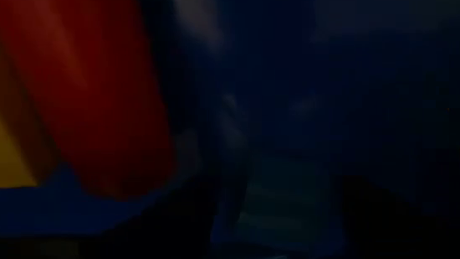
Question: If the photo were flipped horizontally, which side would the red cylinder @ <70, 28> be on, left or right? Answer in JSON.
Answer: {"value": "right"}

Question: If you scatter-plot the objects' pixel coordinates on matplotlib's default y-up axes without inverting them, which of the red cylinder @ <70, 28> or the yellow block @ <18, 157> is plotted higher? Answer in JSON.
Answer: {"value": "the yellow block"}

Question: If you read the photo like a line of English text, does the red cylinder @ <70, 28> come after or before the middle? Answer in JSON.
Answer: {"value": "before"}

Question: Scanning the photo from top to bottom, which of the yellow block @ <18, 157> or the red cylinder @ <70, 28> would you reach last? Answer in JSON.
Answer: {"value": "the yellow block"}

